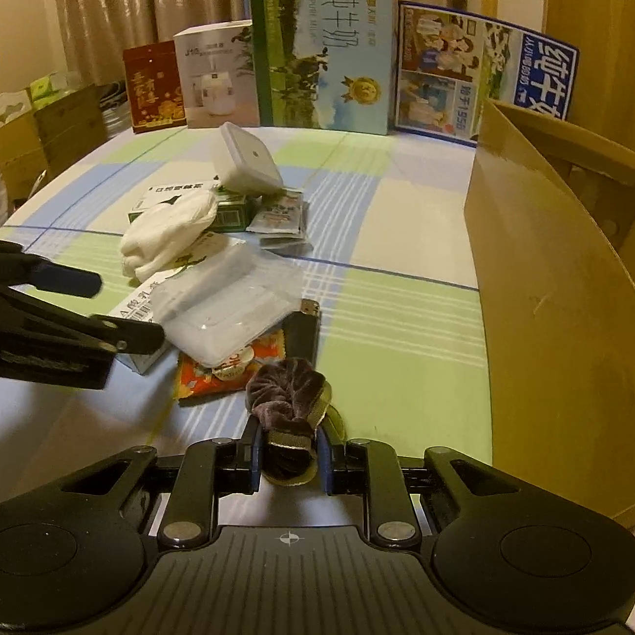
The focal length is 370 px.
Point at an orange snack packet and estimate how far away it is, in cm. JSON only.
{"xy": [196, 380], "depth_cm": 20.5}
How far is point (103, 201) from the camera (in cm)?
38.8
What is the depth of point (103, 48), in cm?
117.1
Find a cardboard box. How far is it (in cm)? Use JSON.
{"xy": [586, 389], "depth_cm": 9.1}
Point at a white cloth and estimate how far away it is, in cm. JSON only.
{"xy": [166, 228], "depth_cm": 23.9}
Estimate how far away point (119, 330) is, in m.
0.16
